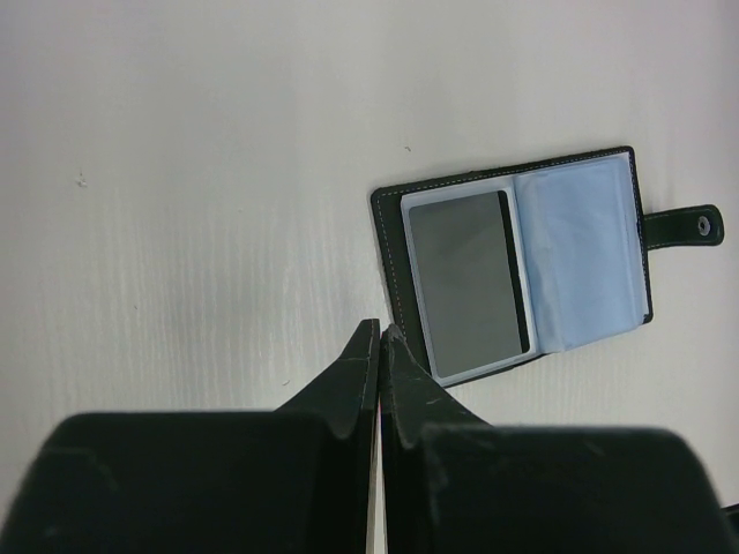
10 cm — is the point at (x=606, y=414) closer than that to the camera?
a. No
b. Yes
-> a
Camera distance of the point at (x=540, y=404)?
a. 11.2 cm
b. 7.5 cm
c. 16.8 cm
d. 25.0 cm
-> d
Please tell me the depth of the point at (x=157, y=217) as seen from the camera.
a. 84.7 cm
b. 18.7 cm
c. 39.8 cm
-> b
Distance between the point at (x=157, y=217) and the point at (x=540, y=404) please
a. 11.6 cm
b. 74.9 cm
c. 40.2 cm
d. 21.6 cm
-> d
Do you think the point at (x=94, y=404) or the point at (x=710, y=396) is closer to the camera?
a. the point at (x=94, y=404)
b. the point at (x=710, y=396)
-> a
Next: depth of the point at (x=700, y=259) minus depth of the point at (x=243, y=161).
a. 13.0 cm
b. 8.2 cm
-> b
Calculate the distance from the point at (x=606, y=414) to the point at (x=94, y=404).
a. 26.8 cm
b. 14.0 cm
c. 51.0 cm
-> a
